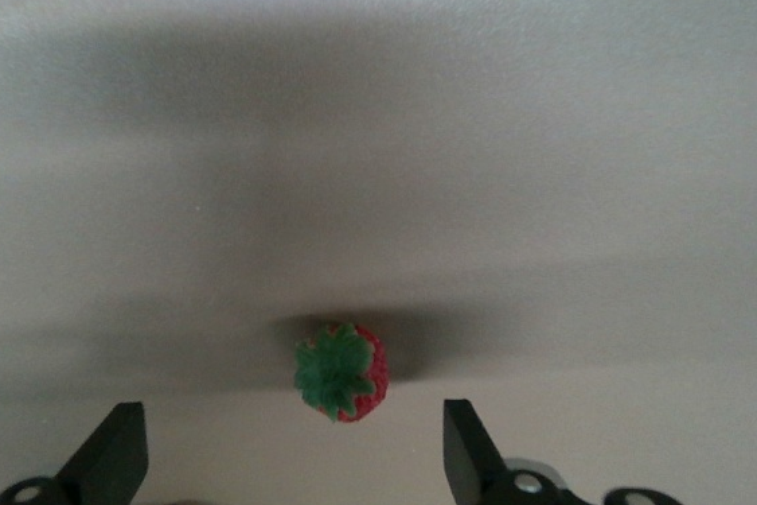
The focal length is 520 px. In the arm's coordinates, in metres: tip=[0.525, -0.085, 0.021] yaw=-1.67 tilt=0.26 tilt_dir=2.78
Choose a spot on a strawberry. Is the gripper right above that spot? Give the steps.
Strawberry: at (343, 376)
Spot straight below the gripper: (301, 383)
Error right in the picture ≈ 0.015 m
Error up in the picture ≈ 0.004 m
Picture right, in the arm's axes = (cos(yaw), sin(yaw)) = (cos(-1.67), sin(-1.67)) = (-0.099, -0.995)
Picture up, in the arm's axes = (-sin(yaw), cos(yaw)) = (0.995, -0.099)
Move = error right · picture right + error up · picture up = 0.015 · (-0.099, -0.995) + 0.004 · (0.995, -0.099) = (0.002, -0.015) m
Target = tip + move = (0.525, -0.085) + (0.002, -0.015) = (0.527, -0.100) m
Distance to move = √(0.002² + (-0.015)²) = 0.015 m
Lined up (within 0.02 m)? 0.015 < 0.02, so yes
